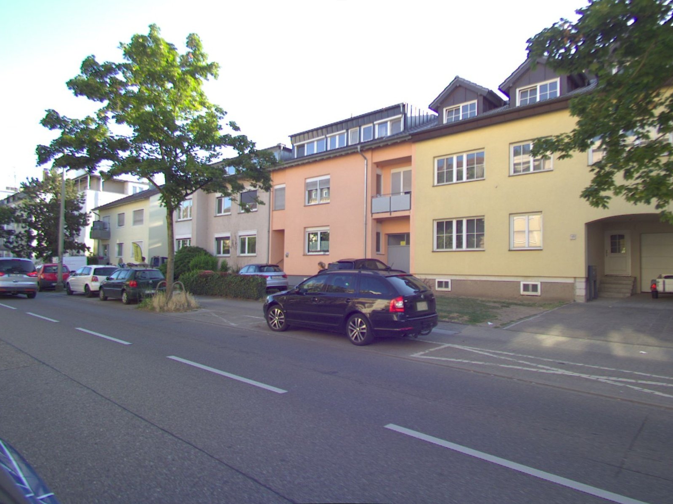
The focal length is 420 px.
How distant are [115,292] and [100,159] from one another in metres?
5.32

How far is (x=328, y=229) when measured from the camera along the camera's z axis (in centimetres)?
2491

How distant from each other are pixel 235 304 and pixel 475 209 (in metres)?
11.0

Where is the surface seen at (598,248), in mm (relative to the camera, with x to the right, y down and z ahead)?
(11862, -171, 18742)

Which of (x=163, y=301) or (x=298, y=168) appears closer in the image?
(x=163, y=301)

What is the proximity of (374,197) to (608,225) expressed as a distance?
11.4 m

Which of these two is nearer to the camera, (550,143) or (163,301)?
(550,143)

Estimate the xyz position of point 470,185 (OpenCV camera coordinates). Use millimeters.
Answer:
(6030, -2908, 18794)

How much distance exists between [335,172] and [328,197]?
5.72 feet

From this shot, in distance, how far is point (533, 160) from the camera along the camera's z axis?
17236 mm

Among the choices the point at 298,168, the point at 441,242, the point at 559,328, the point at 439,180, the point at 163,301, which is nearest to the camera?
the point at 559,328

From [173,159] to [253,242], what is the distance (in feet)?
61.4

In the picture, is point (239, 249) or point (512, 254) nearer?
point (512, 254)

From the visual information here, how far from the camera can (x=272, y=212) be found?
28.4 metres

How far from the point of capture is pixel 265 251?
28712mm

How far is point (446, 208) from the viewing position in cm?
1957

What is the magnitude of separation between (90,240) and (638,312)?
57.0 metres

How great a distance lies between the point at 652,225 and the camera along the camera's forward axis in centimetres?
1862

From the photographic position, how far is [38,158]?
14.6 meters

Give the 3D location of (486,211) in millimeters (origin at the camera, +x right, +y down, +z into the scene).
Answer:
(6571, -1701, 18226)

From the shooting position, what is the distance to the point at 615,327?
1018 cm

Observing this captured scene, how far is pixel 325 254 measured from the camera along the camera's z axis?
24.8m

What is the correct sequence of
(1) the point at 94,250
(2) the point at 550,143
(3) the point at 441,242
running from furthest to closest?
1. (1) the point at 94,250
2. (3) the point at 441,242
3. (2) the point at 550,143
